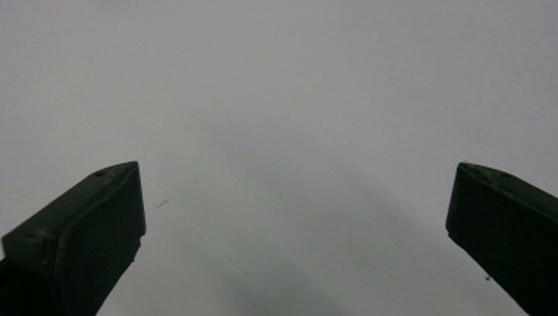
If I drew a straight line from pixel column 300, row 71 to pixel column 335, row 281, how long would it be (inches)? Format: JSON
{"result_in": 5.0}
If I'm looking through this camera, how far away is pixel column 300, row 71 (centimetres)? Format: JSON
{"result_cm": 20.5}
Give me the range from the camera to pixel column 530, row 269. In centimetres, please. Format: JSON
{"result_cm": 7.0}
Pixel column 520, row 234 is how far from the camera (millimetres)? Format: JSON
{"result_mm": 71}
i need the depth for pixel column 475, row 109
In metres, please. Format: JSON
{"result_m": 0.203}
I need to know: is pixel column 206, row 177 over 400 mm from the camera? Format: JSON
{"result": false}
